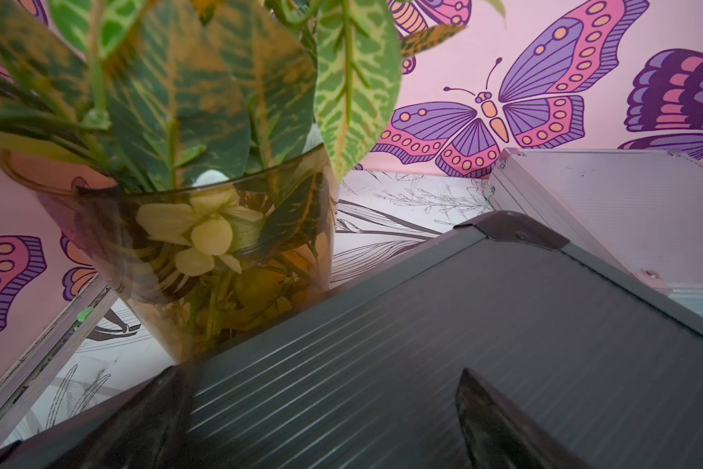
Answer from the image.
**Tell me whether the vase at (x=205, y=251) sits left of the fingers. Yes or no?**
yes

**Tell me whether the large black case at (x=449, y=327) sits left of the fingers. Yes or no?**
no

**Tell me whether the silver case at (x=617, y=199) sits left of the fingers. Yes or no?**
no

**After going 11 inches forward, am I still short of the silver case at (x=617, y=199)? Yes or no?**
no

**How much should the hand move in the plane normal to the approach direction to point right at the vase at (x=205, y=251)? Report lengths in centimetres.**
It's 4.9 centimetres left and 2.8 centimetres up.

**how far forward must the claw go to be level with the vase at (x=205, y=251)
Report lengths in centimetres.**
3.6 centimetres along the approach axis.

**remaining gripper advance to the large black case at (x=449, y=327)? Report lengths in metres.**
0.031 metres.

